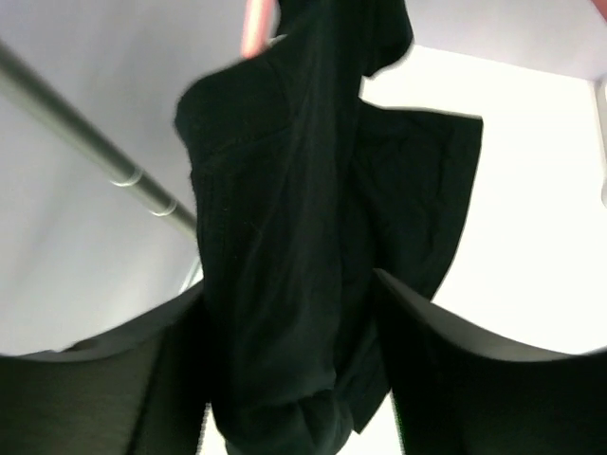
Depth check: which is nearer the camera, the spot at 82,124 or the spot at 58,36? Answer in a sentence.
In this photo, of the spot at 82,124 and the spot at 58,36, the one closer to the camera is the spot at 82,124.
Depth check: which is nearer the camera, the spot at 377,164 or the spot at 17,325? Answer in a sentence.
In this photo, of the spot at 377,164 and the spot at 17,325, the one closer to the camera is the spot at 17,325.
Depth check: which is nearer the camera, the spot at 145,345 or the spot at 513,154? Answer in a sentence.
In this photo, of the spot at 145,345 and the spot at 513,154, the one closer to the camera is the spot at 145,345.
